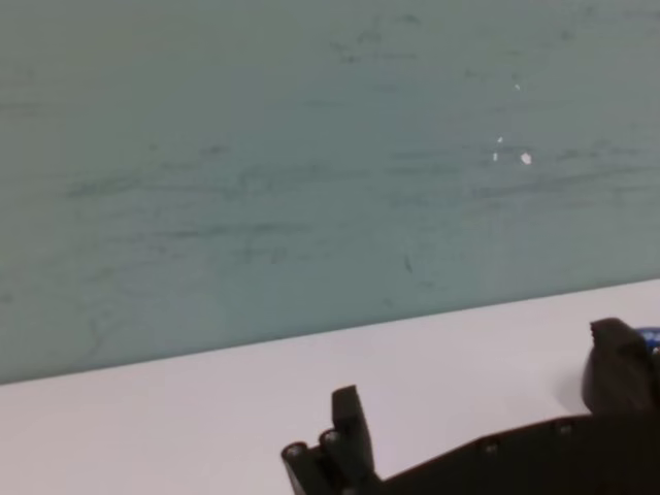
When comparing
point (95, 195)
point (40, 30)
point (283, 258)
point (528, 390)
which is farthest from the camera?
point (283, 258)

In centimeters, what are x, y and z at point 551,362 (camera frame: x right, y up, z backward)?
(14.8, -7.2, -43.2)

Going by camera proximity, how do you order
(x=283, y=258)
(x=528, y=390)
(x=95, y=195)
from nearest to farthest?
(x=528, y=390) → (x=95, y=195) → (x=283, y=258)

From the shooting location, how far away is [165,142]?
0.467m

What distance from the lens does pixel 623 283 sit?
55.9 centimetres

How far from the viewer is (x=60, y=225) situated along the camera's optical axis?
0.472 metres

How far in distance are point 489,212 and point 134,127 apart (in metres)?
0.290

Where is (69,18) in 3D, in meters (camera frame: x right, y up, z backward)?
(-0.186, 0.167, -0.433)

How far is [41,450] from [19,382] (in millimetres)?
131

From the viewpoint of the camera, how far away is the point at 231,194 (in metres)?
0.485

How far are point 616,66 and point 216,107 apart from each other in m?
0.320

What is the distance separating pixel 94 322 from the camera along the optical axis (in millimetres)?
498

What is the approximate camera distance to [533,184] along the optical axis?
520mm

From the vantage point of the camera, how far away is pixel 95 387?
1.560 ft

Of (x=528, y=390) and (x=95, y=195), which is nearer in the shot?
(x=528, y=390)

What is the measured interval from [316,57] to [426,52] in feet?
0.280

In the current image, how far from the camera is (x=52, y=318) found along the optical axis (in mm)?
492

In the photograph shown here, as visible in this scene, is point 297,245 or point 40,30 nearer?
point 40,30

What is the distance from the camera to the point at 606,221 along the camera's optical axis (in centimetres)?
53.9

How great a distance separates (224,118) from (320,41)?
0.300 ft

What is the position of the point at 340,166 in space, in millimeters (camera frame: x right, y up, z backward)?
(2, 74, -492)

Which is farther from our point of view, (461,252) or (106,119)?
(461,252)

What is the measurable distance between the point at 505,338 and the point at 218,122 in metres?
0.274
